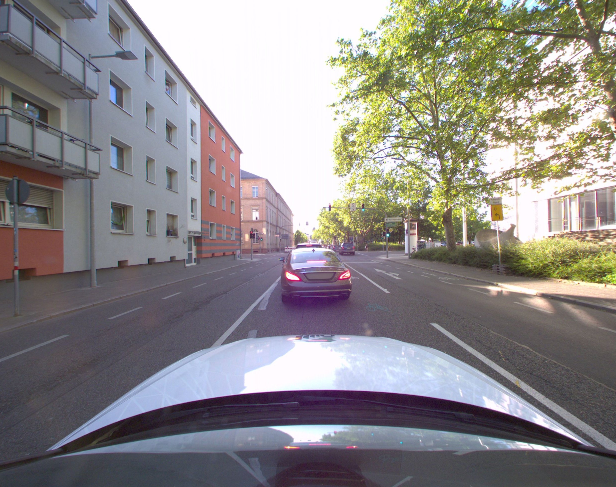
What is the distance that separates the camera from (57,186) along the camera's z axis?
8166 mm

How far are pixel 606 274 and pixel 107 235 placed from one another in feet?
57.5

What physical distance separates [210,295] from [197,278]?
5221mm

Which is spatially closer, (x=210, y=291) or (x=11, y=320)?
(x=11, y=320)

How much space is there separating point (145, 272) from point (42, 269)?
15.9 feet

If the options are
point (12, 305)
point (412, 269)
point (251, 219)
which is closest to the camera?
point (12, 305)

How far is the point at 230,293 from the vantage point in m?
8.07

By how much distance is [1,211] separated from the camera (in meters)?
7.07

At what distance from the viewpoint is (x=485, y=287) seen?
8482mm

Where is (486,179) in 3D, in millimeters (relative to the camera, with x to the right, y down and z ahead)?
(13165, -4650, 17709)

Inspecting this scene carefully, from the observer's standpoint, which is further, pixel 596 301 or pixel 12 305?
pixel 12 305

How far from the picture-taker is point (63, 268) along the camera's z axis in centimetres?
833

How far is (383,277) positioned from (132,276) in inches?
466

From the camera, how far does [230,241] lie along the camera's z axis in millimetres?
24487

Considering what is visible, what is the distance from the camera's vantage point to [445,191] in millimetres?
16478

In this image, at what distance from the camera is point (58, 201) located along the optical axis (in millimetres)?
8386

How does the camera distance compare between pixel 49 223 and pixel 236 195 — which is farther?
pixel 236 195

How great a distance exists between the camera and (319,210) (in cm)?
7119

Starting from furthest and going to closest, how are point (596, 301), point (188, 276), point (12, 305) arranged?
point (188, 276)
point (12, 305)
point (596, 301)

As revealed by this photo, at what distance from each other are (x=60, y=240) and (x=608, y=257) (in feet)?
59.4

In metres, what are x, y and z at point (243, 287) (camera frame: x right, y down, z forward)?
(-2.42, 1.64, 9.12)

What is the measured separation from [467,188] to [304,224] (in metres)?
33.5

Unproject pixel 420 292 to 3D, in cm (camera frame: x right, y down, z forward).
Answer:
(356, 151, 759)
